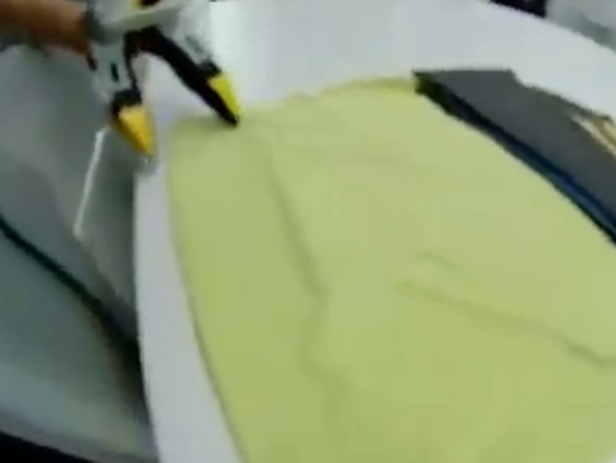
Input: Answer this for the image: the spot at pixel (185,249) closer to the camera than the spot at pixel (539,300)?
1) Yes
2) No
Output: 2
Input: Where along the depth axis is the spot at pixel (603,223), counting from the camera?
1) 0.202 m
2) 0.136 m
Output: 1
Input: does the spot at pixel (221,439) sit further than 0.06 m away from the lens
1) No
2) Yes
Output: 2
